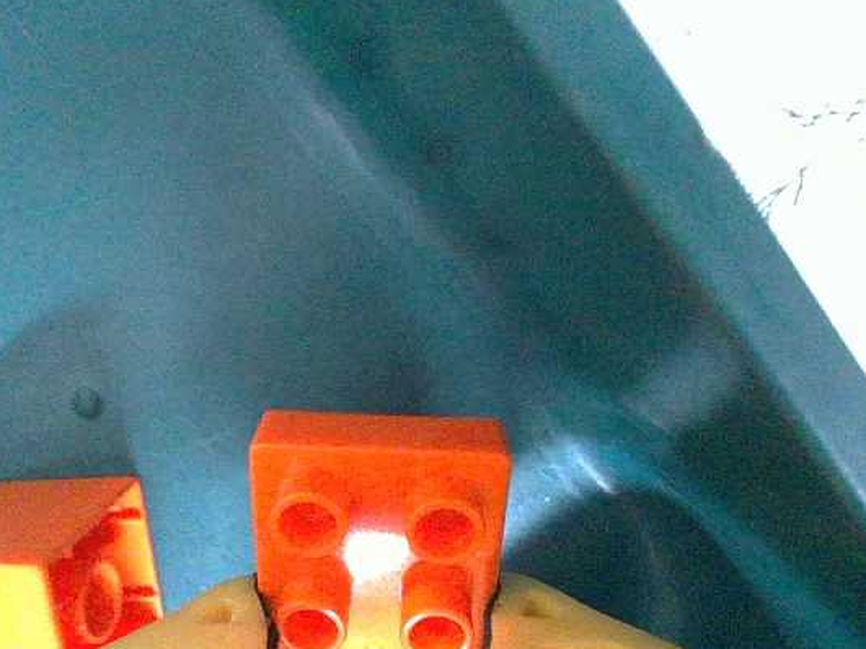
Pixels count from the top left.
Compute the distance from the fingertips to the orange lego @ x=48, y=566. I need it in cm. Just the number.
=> 4.7
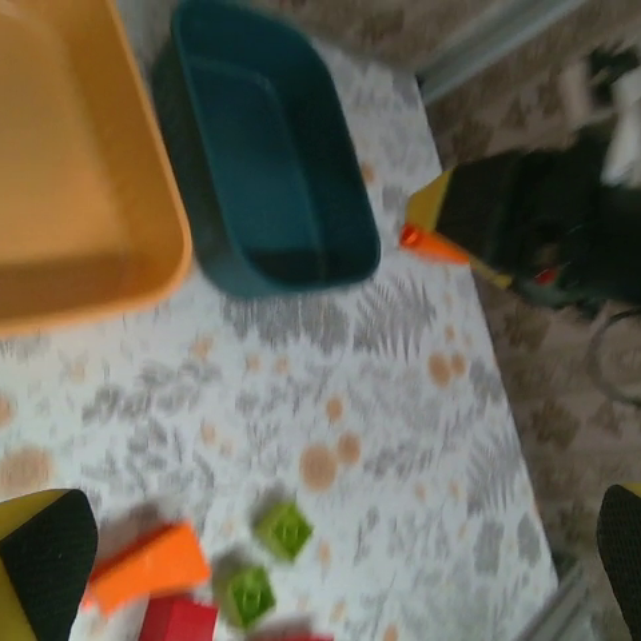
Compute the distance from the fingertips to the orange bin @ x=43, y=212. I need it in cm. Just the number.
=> 31.9
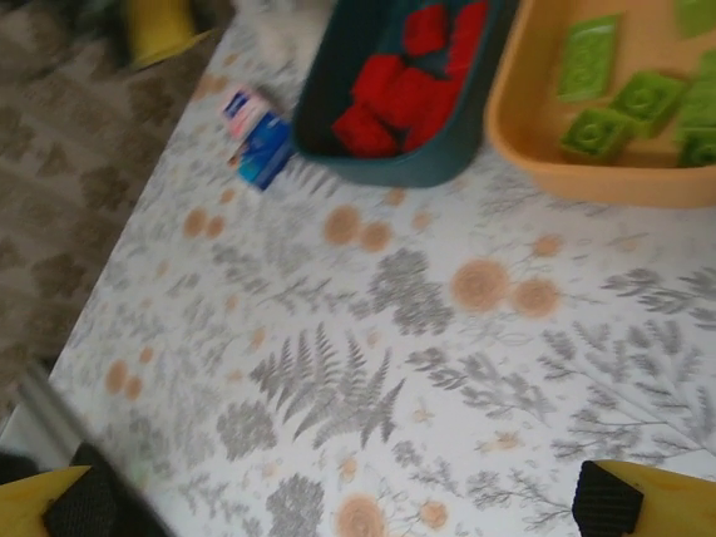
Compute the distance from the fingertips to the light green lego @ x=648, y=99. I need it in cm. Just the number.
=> 33.7
